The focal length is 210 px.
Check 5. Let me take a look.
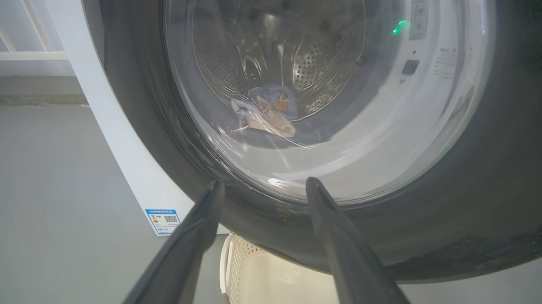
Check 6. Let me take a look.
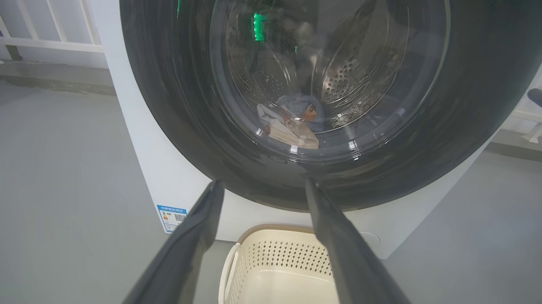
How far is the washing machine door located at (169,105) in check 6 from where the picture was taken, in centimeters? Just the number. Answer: 27.5
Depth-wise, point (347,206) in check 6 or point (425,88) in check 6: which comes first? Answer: point (425,88) in check 6
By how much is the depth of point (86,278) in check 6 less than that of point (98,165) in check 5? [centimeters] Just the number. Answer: 25.9
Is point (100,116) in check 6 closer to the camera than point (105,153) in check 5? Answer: No
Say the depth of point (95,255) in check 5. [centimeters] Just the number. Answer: 48.5
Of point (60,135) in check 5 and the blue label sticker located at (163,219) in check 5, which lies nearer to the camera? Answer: blue label sticker located at (163,219) in check 5
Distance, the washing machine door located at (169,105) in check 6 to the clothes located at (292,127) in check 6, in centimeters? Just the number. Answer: 20.1
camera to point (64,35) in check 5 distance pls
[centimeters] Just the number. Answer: 24.1
